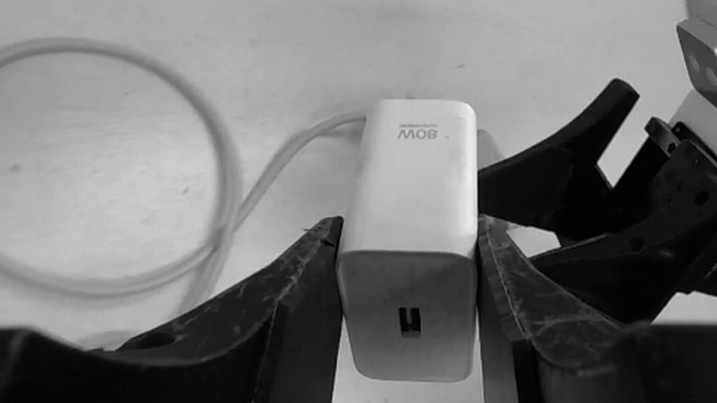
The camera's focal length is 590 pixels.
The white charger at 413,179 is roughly 1.1 in across.
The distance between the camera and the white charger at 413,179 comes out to 5.5 in.
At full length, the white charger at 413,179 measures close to 2.9 in.
